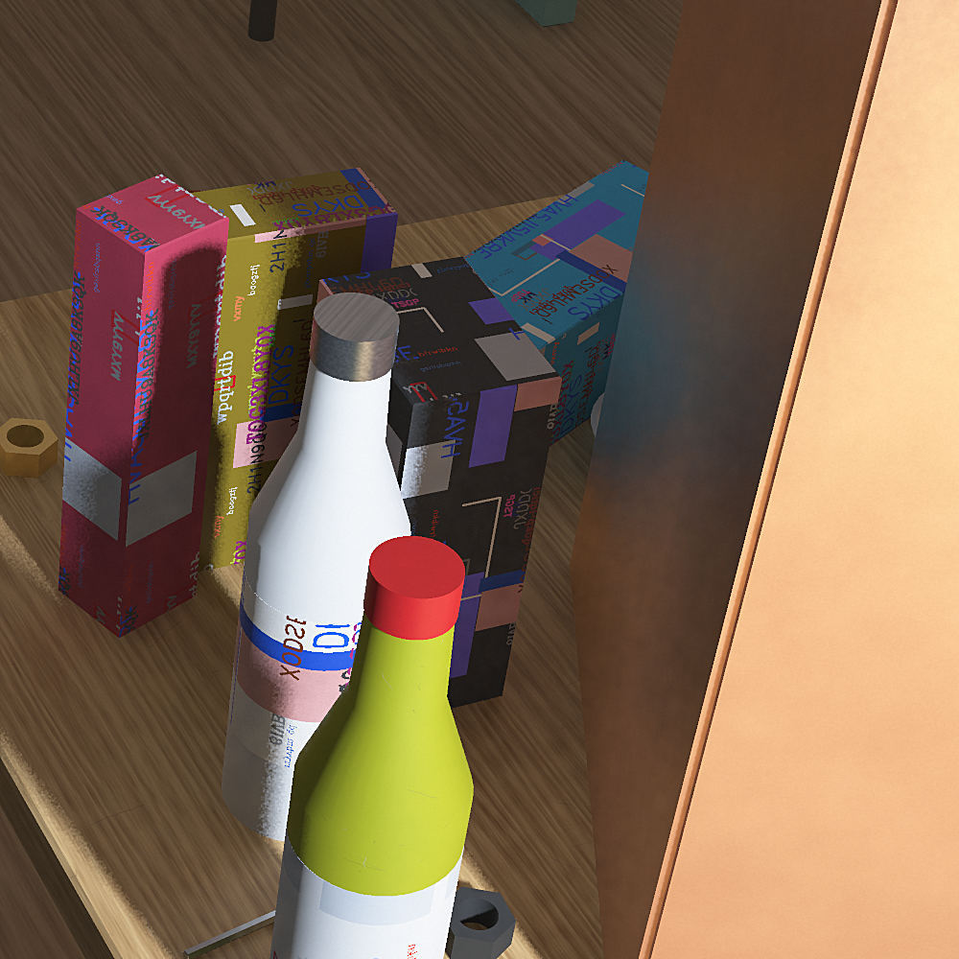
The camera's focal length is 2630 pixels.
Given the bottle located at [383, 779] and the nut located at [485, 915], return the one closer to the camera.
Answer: bottle
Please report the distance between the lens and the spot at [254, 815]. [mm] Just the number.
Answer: 1029
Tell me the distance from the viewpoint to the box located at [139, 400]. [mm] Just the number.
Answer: 1036
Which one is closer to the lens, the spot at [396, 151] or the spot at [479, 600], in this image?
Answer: spot at [479, 600]
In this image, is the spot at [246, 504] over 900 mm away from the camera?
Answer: Yep
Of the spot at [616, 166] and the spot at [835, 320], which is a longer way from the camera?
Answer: spot at [616, 166]
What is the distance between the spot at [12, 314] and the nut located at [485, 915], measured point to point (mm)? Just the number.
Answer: 437
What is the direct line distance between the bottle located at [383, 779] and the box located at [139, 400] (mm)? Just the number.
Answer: 256
